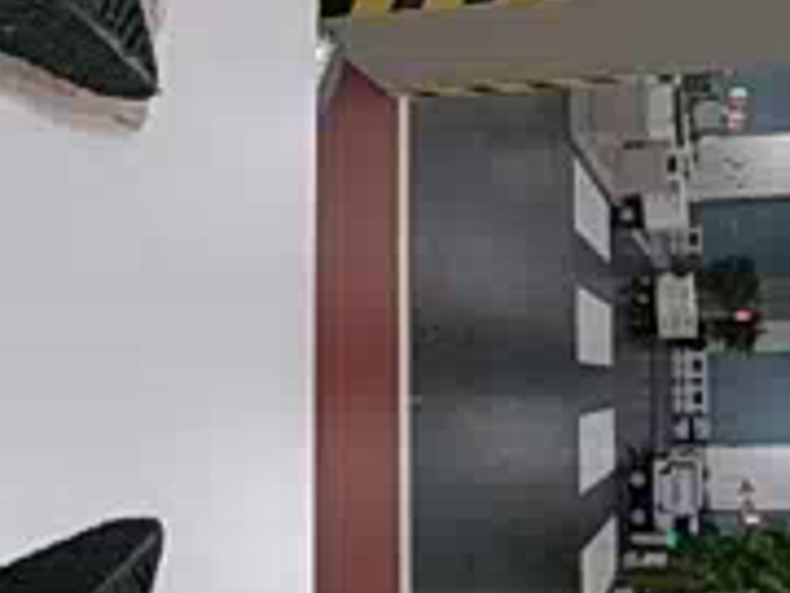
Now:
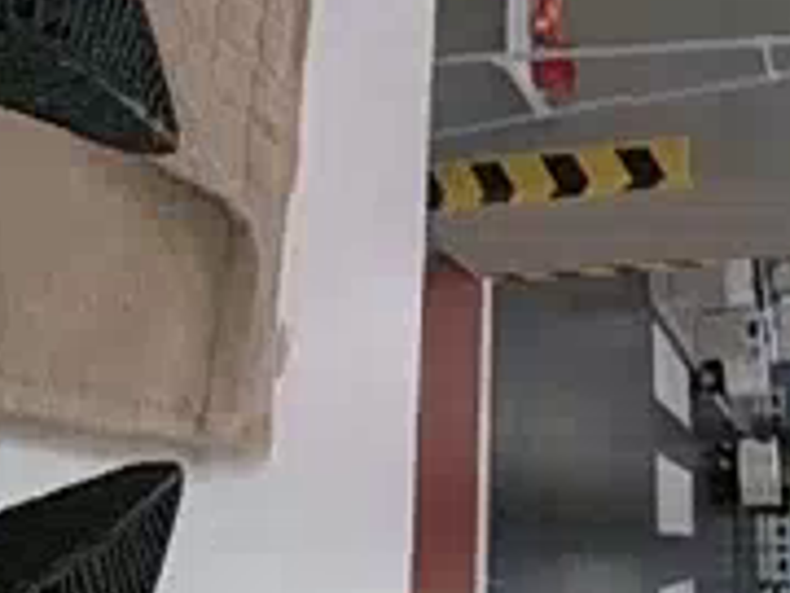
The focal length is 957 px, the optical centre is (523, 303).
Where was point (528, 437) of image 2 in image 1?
[445, 256]
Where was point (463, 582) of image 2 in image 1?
[385, 399]
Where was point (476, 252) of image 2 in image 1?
[388, 66]
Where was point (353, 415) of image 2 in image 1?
[242, 95]
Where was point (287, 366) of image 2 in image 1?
[164, 20]
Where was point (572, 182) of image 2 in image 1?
out of view
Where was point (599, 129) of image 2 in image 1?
out of view
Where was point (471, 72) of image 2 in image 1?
out of view
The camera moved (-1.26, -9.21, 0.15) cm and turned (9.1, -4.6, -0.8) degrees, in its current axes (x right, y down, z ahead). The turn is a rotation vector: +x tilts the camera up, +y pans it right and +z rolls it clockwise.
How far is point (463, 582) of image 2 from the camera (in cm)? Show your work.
Same point in image 1: (385, 399)
Lens distortion: small
With the camera's turn undone = (385, 399) rotated by (-9.1, 4.6, 0.8) degrees = (458, 553)
Parallax in y = 553 - 582 = -29 px
Pixels from centre = 553 - 303 = 250 px
Depth = (focal length * move down - pixels from centre * move ahead) / parallax = (957 * (-9.21) - 250 * 0.15) / (-29) = (-8813.97 - 37.5) / (-29) = -8851.47 / (-29) = 305.2 cm
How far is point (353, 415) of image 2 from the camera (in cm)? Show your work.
Same point in image 1: (242, 95)
Lens distortion: small
With the camera's turn undone = (242, 95) rotated by (-9.1, 4.6, 0.8) degrees = (331, 250)
Parallax in y = 250 - 415 = -165 px
Pixels from centre = 250 - 303 = -53 px
Depth = (focal length * move down - pixels from centre * move ahead) / parallax = (957 * (-9.21) - (-53) * 0.15) / (-165) = (-8813.97 - (-7.95)) / (-165) = -8806.02 / (-165) = 53.4 cm
